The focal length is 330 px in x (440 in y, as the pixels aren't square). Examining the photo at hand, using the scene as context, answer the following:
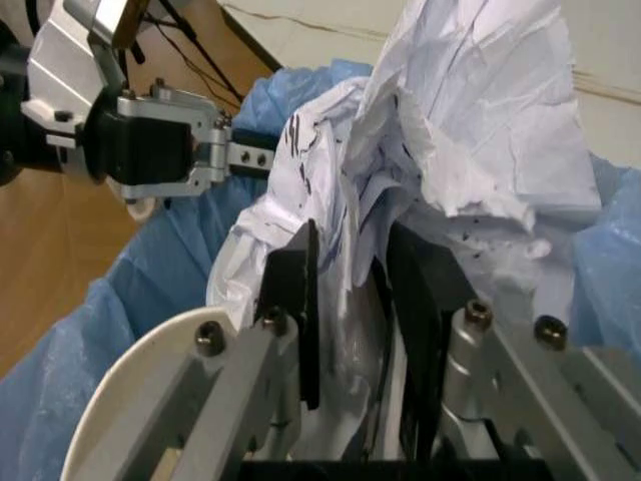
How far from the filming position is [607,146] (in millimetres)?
257

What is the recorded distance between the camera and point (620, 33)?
307 millimetres

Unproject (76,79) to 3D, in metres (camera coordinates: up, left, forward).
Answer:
(0.063, 0.123, 0.165)

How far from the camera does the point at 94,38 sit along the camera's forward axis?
0.162 m

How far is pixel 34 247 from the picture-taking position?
1447mm

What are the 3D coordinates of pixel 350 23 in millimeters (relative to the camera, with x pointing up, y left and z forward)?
(214, -43, 416)

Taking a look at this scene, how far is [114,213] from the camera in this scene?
4.749ft

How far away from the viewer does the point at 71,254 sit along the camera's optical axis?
4.570 ft

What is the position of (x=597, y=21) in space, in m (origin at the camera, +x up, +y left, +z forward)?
(0.167, -0.282, 0.321)

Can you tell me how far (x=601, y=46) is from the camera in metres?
0.305

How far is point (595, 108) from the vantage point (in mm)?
276

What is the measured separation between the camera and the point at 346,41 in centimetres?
40.1
